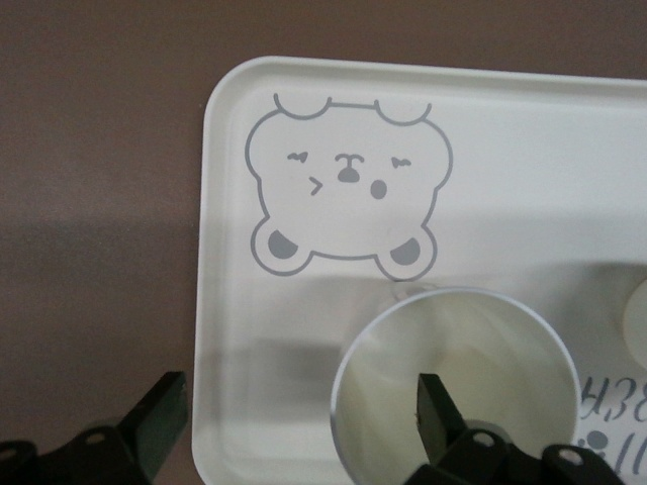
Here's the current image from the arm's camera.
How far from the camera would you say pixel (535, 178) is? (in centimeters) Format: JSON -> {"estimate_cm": 19.8}
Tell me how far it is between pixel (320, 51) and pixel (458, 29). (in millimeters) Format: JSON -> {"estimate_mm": 70}
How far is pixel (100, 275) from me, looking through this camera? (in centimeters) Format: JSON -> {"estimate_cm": 20.0}
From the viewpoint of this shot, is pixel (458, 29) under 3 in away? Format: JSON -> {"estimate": false}
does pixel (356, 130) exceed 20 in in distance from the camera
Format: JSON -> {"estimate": false}
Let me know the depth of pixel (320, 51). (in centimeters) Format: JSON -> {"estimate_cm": 19.6}
